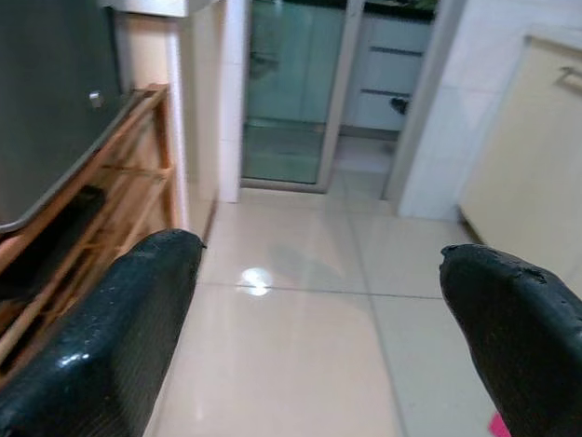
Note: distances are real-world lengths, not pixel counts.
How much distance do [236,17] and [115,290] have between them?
1.216 metres

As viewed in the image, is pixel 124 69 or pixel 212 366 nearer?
pixel 124 69

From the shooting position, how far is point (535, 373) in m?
0.068

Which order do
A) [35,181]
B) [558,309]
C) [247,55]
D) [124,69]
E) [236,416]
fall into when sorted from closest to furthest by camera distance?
1. [558,309]
2. [35,181]
3. [124,69]
4. [236,416]
5. [247,55]

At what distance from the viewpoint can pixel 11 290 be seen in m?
0.376

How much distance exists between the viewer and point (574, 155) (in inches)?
37.44

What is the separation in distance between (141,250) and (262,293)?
105.2 cm

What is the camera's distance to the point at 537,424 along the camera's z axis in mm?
69

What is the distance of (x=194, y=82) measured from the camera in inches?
34.06

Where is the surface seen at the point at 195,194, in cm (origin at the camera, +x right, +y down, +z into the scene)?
(-25.2, -6.4, 99.1)

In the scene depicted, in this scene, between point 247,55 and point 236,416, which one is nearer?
point 236,416

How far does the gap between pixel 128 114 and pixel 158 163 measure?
0.665 feet

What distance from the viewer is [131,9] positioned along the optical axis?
2.135 ft

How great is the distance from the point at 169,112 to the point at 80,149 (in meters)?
0.350

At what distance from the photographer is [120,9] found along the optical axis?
1.890 ft

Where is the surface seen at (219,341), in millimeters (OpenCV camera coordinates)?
(-185, 316, 975)

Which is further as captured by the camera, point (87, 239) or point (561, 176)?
point (561, 176)

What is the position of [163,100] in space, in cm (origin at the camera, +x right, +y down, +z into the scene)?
(-25.5, -23.6, 75.0)

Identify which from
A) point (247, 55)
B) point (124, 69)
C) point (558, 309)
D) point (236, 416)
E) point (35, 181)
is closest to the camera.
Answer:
point (558, 309)

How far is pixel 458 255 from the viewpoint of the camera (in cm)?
9.3

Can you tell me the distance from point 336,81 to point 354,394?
3.295 ft

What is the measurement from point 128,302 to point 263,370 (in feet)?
3.074

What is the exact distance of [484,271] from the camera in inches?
3.17
